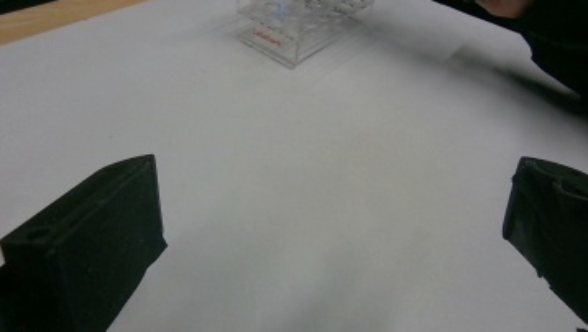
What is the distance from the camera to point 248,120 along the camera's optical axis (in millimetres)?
300

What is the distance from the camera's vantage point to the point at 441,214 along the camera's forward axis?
0.258 meters

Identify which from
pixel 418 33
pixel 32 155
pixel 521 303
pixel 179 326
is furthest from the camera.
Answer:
pixel 418 33

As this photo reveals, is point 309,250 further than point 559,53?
No

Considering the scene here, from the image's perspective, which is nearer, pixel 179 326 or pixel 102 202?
pixel 102 202

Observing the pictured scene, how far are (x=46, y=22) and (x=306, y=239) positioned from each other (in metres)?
0.390

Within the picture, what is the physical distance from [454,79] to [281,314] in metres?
0.314

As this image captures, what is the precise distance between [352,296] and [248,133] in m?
0.148

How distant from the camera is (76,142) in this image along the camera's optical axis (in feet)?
0.858

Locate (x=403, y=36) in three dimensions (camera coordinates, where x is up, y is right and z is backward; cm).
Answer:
(16.1, 13.6, -43.9)

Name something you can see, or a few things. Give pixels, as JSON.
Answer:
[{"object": "clear rack", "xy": [307, 9]}]

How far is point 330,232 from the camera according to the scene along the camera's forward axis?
23.8 centimetres

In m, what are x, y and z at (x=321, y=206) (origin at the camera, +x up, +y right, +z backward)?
(-0.028, 0.019, -0.251)

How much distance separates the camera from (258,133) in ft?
0.957

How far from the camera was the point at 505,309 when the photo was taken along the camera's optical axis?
0.214m

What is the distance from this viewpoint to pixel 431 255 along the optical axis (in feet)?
0.768

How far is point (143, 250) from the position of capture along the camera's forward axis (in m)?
0.081

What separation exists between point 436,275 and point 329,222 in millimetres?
75
